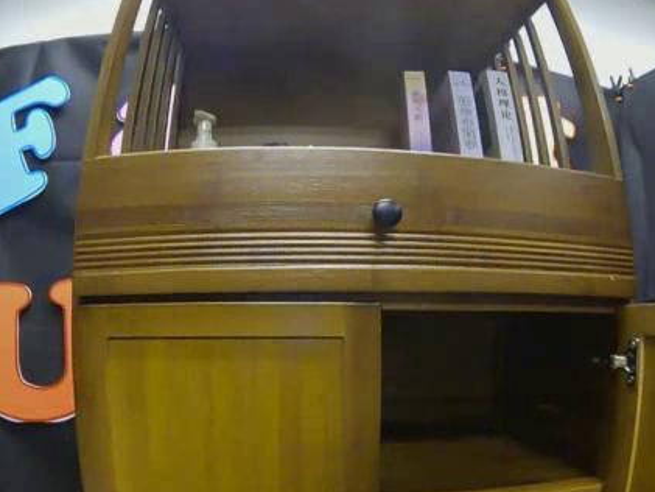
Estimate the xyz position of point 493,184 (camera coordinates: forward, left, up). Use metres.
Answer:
(0.435, -0.149, 0.069)

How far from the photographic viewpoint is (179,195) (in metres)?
0.40

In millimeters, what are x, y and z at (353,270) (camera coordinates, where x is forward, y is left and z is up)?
(397, -21, -21)

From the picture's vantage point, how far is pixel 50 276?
0.79 m

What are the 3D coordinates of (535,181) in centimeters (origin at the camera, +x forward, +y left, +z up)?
(44.3, -19.4, 7.8)

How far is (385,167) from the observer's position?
0.43 metres

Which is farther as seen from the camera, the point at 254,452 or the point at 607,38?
the point at 607,38

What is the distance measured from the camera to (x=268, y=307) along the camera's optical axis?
0.38 meters

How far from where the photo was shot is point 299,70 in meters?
0.82

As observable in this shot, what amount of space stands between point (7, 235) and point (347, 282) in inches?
28.90

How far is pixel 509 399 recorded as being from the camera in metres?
0.66

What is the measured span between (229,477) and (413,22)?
73.5 cm

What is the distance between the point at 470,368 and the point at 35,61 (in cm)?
110.5

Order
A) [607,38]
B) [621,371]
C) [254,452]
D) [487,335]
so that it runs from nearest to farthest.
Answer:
[254,452]
[621,371]
[487,335]
[607,38]

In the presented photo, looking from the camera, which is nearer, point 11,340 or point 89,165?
point 89,165

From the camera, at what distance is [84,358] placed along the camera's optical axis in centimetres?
35.8

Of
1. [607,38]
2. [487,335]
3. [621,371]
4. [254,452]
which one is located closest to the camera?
[254,452]

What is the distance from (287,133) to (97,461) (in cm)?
63.3

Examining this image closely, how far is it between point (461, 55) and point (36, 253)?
827 millimetres

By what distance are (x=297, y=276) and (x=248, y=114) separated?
0.52m

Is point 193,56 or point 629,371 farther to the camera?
point 193,56

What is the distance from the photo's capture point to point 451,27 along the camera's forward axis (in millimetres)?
705

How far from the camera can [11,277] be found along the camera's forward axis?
782mm
